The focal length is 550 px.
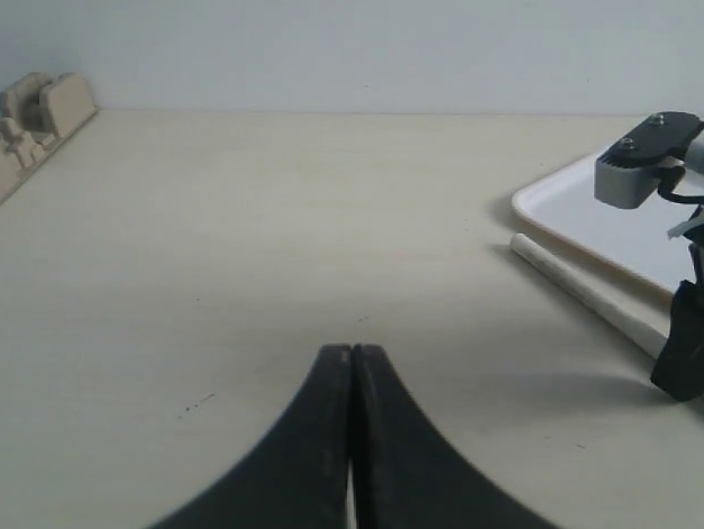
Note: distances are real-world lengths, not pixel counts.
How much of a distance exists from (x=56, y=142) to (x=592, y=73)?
1.933ft

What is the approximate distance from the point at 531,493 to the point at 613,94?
0.509 metres

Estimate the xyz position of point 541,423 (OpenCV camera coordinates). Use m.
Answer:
(0.106, 0.088, 0.314)

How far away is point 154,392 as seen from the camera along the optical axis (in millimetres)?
335

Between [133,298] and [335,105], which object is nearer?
[133,298]

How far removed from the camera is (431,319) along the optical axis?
14.92 inches

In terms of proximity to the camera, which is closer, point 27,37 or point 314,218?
point 314,218

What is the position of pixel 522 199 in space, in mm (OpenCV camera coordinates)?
(151, -58, 486)

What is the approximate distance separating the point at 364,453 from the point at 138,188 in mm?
492

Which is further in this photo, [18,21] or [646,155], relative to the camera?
[18,21]

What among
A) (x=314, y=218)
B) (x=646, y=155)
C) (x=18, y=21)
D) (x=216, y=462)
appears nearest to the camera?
(x=646, y=155)

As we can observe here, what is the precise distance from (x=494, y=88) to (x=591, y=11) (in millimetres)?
121

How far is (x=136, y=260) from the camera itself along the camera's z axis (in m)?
0.436

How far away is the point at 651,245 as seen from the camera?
443mm

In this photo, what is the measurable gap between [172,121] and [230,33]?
4.87 inches

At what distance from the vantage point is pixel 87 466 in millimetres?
297

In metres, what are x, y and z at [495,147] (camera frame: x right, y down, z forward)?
(0.153, -0.124, 0.583)

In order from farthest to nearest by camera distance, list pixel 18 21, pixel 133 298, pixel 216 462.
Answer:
1. pixel 18 21
2. pixel 133 298
3. pixel 216 462

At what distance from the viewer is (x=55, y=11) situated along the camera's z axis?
0.595 metres

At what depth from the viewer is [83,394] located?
1.097 feet

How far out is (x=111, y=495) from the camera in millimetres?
284

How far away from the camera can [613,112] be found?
644mm
